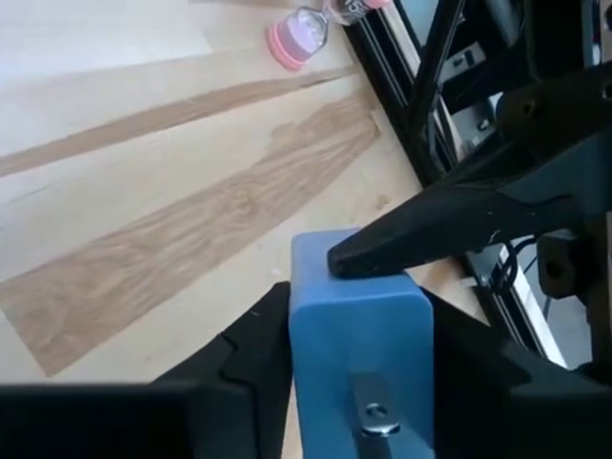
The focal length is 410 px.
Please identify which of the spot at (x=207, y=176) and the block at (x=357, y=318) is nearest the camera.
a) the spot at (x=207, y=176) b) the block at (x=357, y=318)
b
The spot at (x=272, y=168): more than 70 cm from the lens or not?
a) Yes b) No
b
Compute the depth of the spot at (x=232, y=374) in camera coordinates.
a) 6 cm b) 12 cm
a
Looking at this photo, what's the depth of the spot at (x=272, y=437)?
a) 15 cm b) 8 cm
b
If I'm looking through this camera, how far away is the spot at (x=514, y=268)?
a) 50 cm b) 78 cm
a
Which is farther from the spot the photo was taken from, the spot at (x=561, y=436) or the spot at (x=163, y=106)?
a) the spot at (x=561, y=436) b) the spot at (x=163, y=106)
b
